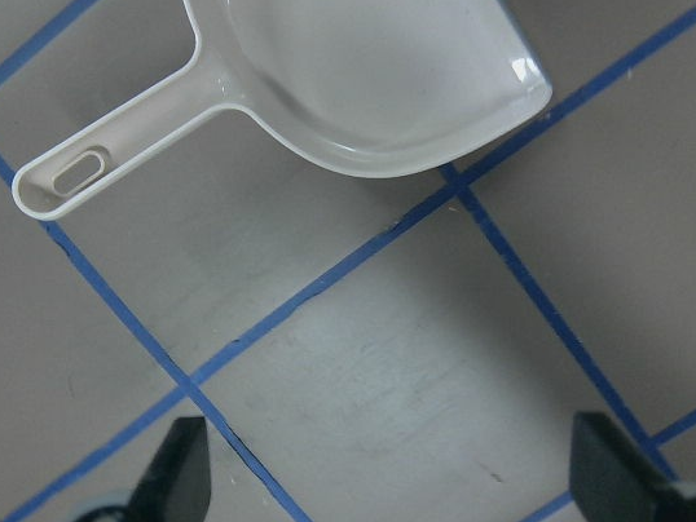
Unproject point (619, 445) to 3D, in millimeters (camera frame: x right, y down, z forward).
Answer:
(56, 38, 123)

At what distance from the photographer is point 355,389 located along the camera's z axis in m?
0.432

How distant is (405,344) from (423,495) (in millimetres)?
119

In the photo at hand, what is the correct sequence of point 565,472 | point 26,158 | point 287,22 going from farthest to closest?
1. point 565,472
2. point 26,158
3. point 287,22

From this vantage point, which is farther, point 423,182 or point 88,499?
point 88,499

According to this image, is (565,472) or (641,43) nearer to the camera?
(641,43)

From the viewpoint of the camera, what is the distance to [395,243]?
0.411m

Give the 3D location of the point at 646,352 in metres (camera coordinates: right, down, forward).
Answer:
(0.208, 0.064, 0.420)

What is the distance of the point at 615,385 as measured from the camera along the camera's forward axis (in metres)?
0.425

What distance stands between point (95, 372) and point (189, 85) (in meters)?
0.225

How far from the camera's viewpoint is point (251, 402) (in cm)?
43.6

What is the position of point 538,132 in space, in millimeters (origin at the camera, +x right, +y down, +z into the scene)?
(124, -84, 395)

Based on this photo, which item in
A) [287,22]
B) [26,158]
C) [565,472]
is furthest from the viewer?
[565,472]

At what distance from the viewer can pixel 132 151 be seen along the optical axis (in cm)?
32.7

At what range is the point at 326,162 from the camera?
373mm

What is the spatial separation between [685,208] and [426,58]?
0.649ft

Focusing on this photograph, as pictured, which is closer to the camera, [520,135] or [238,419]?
[520,135]

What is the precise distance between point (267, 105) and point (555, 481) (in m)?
0.336

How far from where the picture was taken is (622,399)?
42.7cm

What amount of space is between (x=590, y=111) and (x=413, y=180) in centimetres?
12.1

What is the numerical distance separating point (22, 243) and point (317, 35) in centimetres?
24.7

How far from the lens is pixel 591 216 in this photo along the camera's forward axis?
40.4cm

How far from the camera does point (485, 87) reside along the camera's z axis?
0.383 metres
